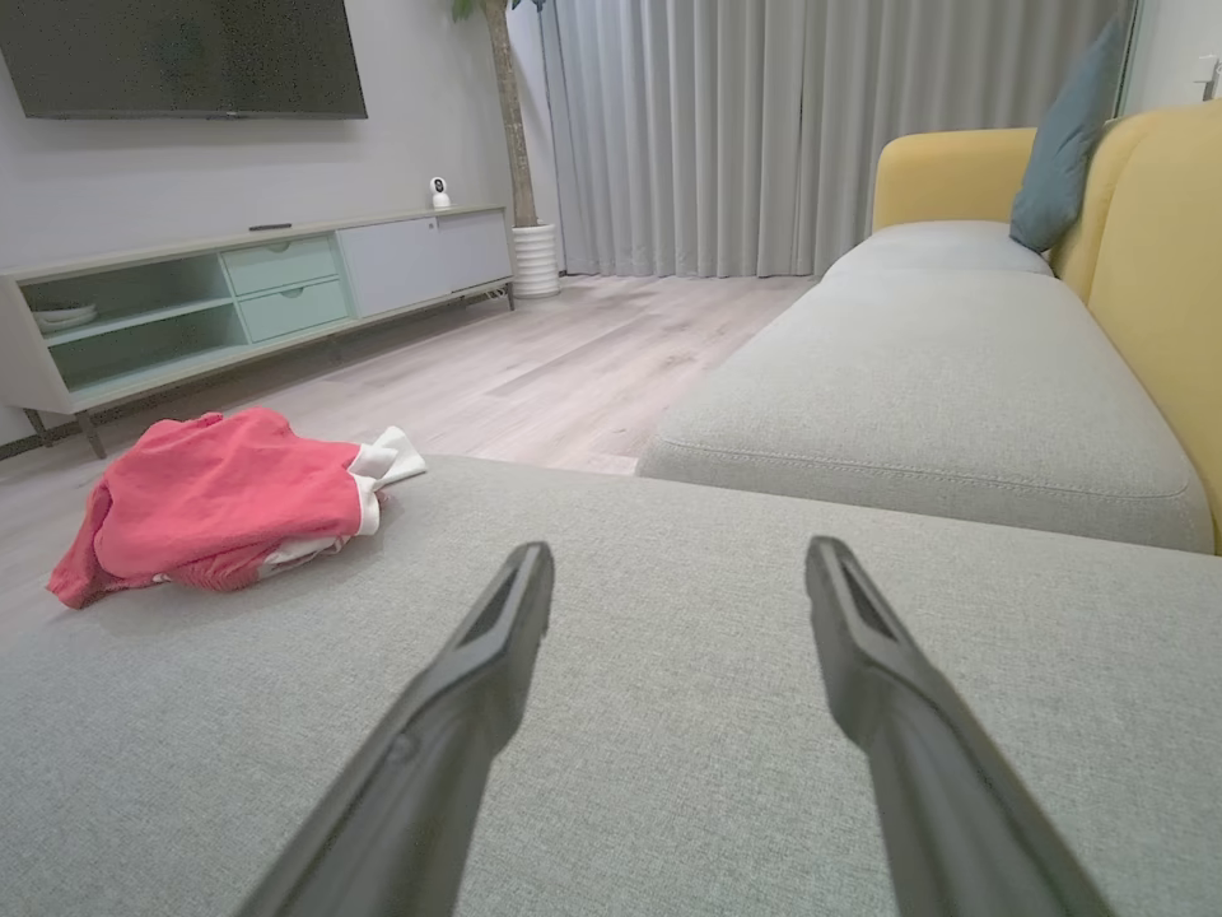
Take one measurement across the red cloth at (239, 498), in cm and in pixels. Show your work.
Physical size ~ 18.5 cm
Edge pixels: (85, 517), (357, 484)
Size in the image = sqrt((357 - 85)**2 + (517 - 484)**2) = 274 px
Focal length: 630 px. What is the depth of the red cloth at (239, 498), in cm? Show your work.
Distance = focal length * physical size / size in the image = 630 * 18.5 / 274 = 42.5 cm
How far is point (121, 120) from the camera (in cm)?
189.0
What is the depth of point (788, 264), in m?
3.693
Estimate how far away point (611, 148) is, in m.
3.777
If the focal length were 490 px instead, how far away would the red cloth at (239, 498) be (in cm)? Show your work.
Distance = focal length * physical size / size in the image = 490 * 18.5 / 274 = 33.1 cm
